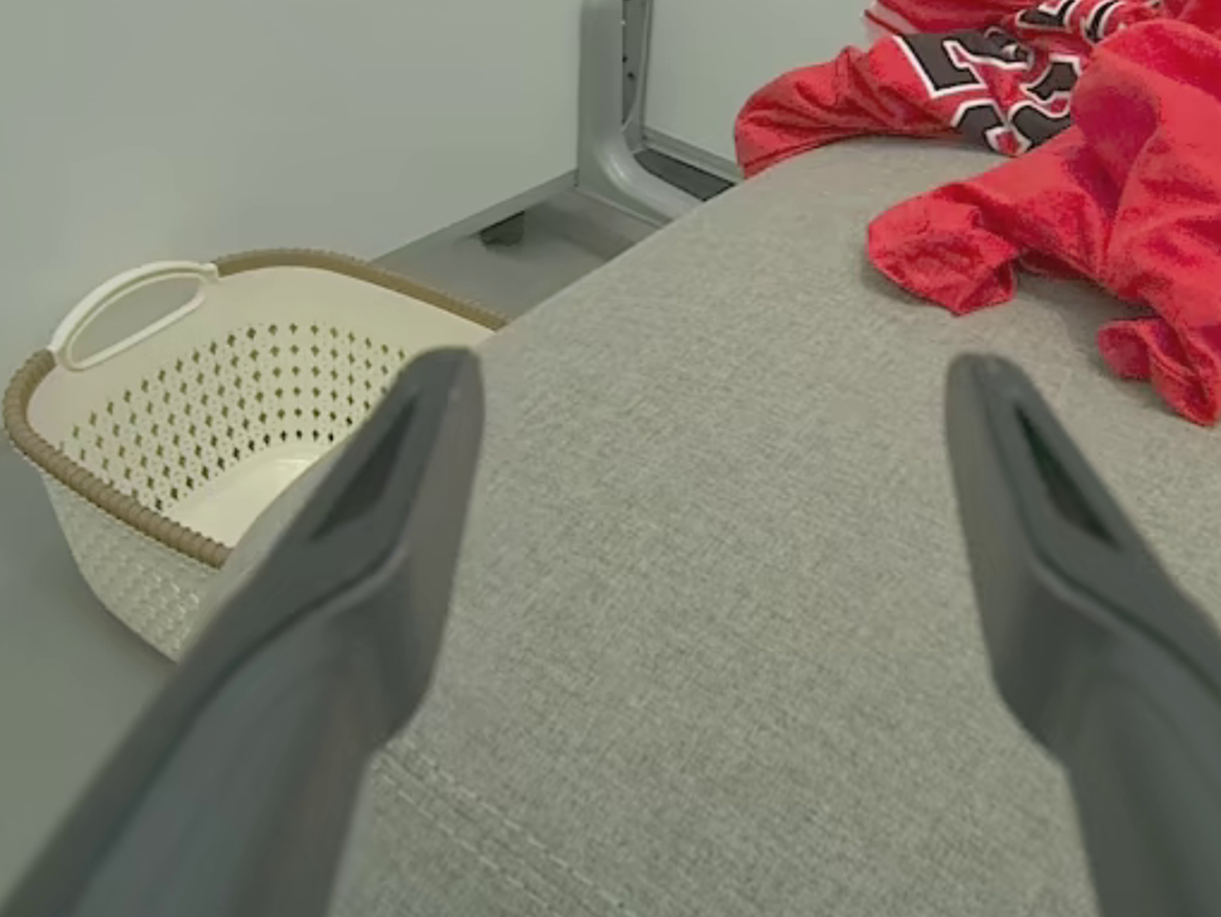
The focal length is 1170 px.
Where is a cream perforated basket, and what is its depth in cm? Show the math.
Position in the image: (171, 420)
Endpoints: (67, 539), (344, 257)
Span in pixels = sqrt((344 - 67)^2 + (539 - 257)^2) = 395 px
True span: about 24.1 cm
Distance = focal length * true span / span in pixels = 1170 * 24.1 / 395 = 71.4 cm
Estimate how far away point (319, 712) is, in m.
0.072
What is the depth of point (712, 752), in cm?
24.5
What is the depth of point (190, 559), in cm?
53.9
